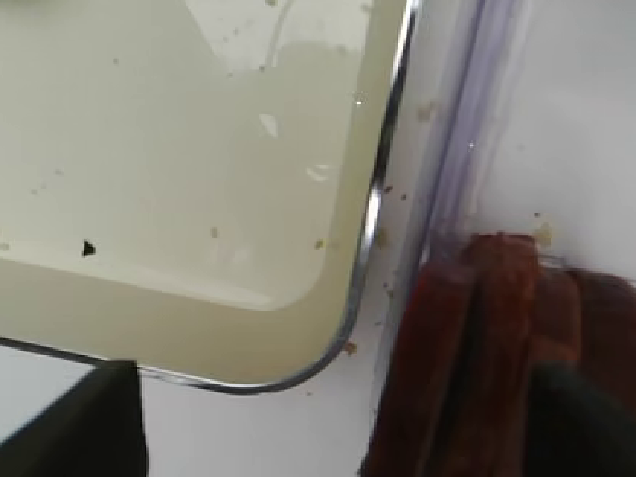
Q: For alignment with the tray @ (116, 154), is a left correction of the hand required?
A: yes
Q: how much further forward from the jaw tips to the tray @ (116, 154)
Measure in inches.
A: 3.4 in
